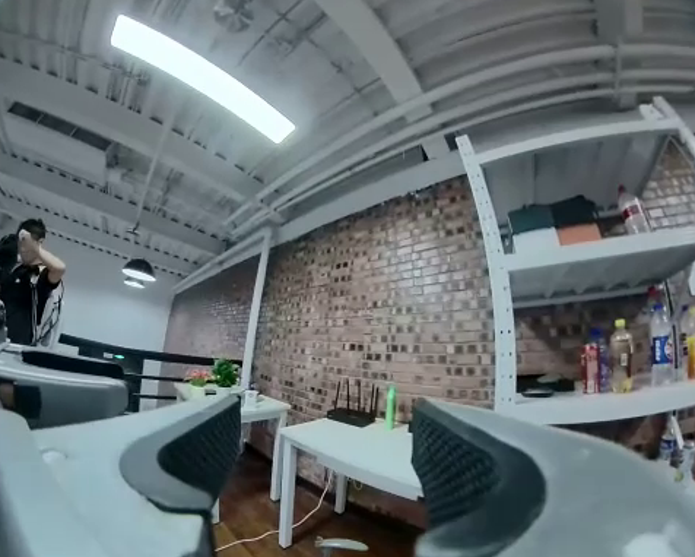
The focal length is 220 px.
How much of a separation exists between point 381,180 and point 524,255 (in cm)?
149.6

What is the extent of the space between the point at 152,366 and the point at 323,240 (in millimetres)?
5967

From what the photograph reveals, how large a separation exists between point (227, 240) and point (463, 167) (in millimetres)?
3796

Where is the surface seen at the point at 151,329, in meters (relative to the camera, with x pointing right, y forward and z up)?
(-5.425, 4.644, -1.377)

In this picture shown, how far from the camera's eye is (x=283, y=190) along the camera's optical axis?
7.815 feet

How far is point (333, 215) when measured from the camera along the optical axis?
6.750 feet

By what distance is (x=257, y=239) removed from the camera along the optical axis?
8.561 feet

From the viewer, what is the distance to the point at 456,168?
1443 millimetres

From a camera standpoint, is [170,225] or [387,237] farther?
[170,225]

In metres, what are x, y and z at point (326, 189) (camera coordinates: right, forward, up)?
(-0.217, 2.283, 0.963)

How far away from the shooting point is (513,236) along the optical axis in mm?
611

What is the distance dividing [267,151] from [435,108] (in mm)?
1518

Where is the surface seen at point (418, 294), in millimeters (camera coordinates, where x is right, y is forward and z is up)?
(447, 1364, -99)

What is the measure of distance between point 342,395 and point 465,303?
3.314 ft

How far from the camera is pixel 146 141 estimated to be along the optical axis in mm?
1314

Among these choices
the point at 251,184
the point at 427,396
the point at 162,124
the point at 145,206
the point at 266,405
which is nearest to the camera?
the point at 427,396

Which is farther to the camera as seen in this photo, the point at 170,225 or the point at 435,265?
the point at 170,225

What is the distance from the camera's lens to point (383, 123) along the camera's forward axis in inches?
50.86

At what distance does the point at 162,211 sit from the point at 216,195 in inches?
47.01

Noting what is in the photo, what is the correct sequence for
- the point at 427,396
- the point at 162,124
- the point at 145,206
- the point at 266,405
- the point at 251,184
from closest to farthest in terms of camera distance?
the point at 427,396, the point at 266,405, the point at 162,124, the point at 251,184, the point at 145,206

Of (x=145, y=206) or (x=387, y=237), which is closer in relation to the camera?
(x=387, y=237)

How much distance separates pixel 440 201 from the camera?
1462mm

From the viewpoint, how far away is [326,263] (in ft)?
6.341
